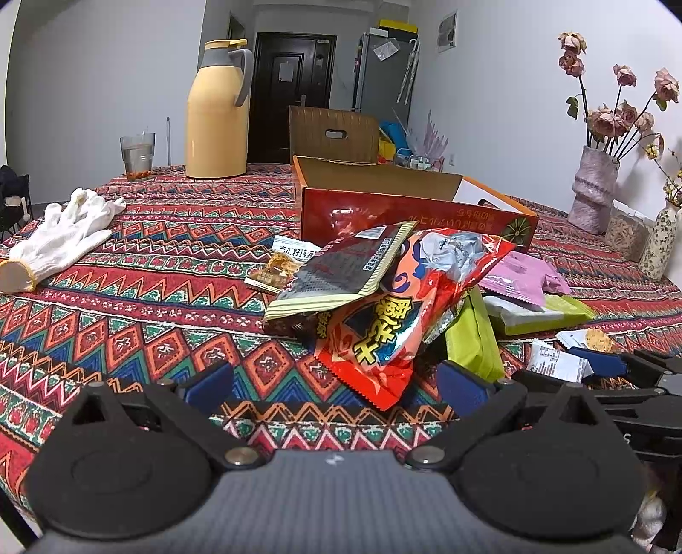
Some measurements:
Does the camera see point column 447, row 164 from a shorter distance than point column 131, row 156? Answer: no
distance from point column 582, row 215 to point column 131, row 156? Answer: 116.3 centimeters
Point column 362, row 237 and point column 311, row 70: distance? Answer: 488.9 centimeters
